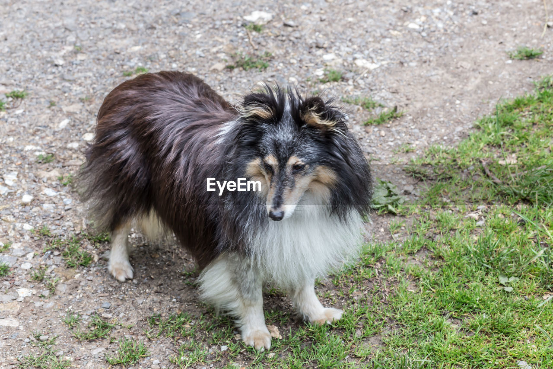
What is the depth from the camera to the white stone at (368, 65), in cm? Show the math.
Edge pixels: (354, 60), (377, 67)
True size across the view ≈ 26.5 cm
Size in pixels = √((377 - 354)² + (67 - 60)²) = 24 px
Focal length ≈ 520 px
Distance from the camera = focal length × true size / size in pixels = 520 × 26.5 / 24 = 574.2 cm
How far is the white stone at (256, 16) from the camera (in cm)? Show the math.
Edge pixels: (245, 15), (270, 20)
True size across the view ≈ 31.3 cm
Size in pixels = √((270 - 245)² + (20 - 15)²) = 25 px
Distance from the camera = focal length × true size / size in pixels = 520 × 31.3 / 25 = 651.0 cm
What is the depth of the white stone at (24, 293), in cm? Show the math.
Edge pixels: (17, 293), (34, 291)
True size across the view ≈ 12.2 cm
Size in pixels = √((34 - 17)² + (293 - 291)²) = 17 px
Distance from the camera = focal length × true size / size in pixels = 520 × 12.2 / 17 = 373.2 cm
